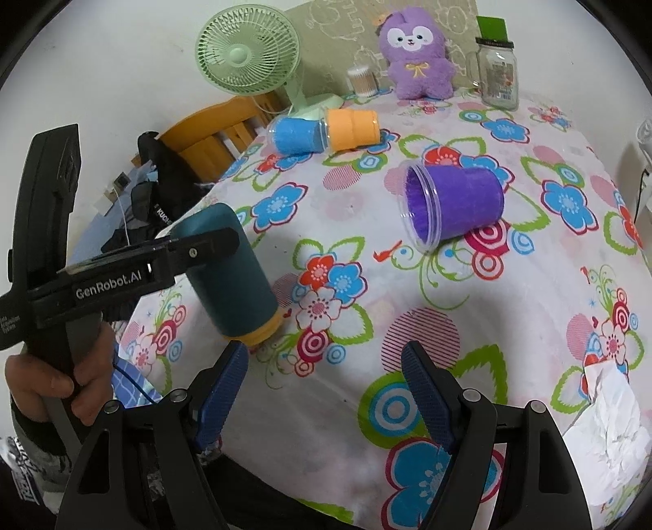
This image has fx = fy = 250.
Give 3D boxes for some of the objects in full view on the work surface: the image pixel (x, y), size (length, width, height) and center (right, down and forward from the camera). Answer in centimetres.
1. purple plastic cup: [438, 204]; [8.4, 8.4, 7.4]; [10.4, -6.3, 19.1] cm

